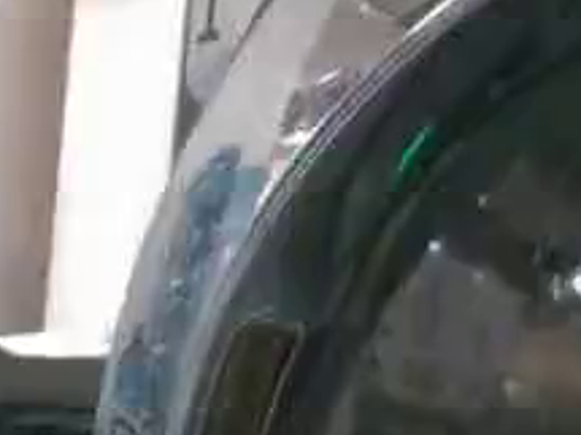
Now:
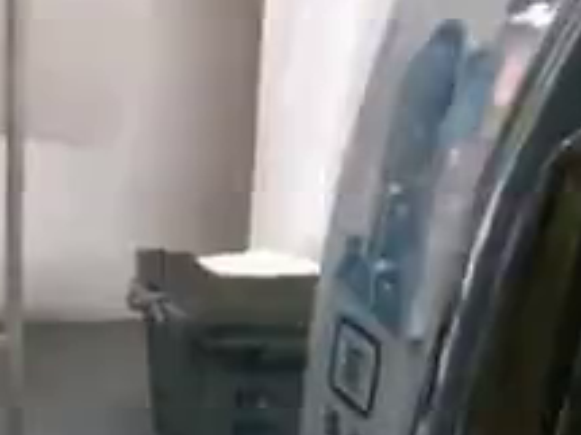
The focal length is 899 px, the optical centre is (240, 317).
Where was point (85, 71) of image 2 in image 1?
out of view
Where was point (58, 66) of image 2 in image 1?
out of view
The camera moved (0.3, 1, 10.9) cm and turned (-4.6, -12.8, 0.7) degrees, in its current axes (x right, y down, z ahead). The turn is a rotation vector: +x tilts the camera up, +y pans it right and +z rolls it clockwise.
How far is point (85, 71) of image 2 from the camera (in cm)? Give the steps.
Match in image 1: out of view, so can't triangulate
Estimated depth ≈ 134.5 cm
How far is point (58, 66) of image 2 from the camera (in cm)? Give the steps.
Match in image 1: out of view, so can't triangulate
Estimated depth ≈ 132.1 cm
